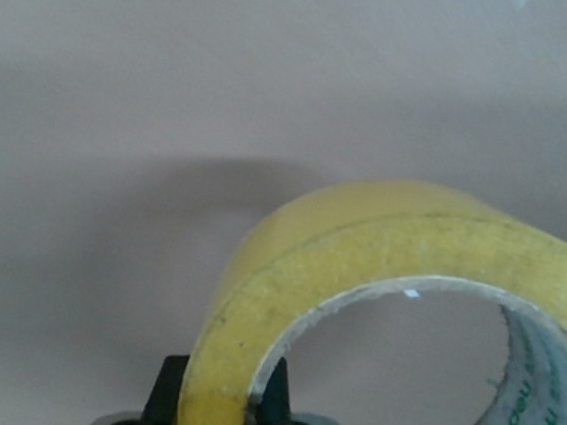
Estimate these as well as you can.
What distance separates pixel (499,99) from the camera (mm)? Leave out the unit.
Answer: 252
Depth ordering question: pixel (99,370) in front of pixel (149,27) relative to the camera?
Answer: Nope
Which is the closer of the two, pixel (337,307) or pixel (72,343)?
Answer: pixel (337,307)
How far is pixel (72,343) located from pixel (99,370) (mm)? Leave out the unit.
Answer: 17
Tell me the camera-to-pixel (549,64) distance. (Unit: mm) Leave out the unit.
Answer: 251
